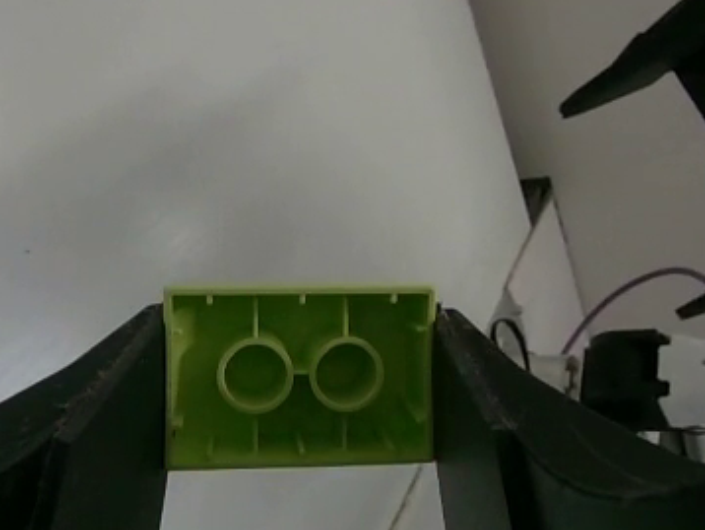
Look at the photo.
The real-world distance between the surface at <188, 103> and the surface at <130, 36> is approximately 4.9 centimeters.
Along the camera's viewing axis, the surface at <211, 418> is 13.7 centimeters out.
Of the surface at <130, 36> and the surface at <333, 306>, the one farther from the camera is the surface at <130, 36>.
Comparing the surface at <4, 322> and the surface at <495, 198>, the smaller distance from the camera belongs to the surface at <4, 322>.
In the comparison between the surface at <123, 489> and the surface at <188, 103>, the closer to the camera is the surface at <123, 489>.
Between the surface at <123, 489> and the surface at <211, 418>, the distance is 2.6 centimeters.
